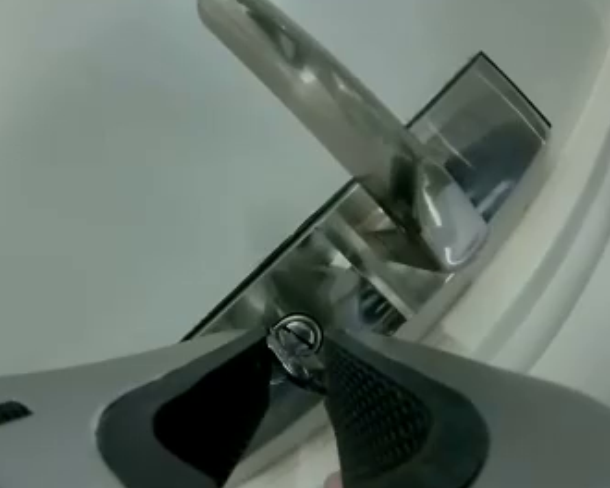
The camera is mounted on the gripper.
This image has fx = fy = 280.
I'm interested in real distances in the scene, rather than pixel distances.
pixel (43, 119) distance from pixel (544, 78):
36 centimeters.
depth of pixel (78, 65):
13 centimeters.
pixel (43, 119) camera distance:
14 centimeters.
